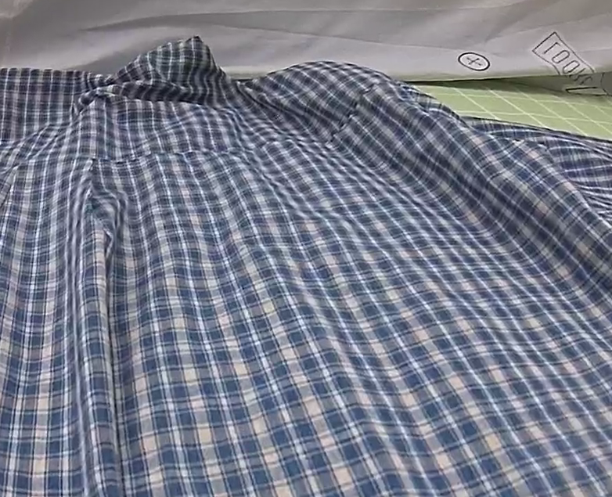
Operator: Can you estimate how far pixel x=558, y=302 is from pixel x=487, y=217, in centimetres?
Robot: Straight line: 5.9 cm.
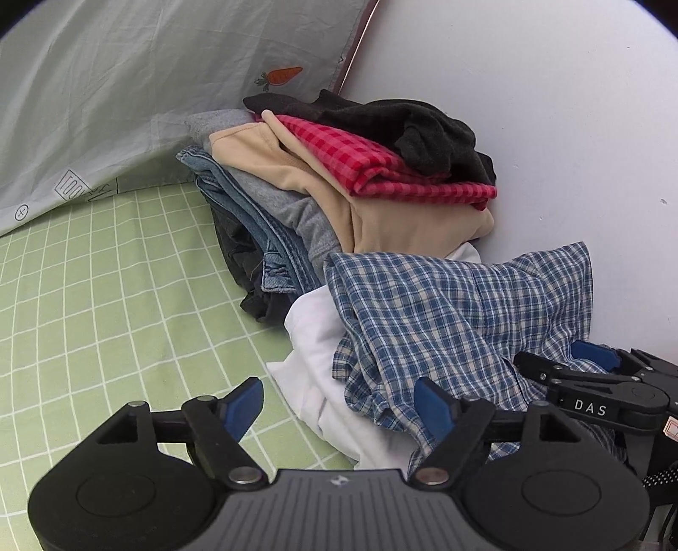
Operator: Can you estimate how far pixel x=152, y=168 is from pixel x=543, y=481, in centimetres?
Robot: Straight line: 50.6 cm.
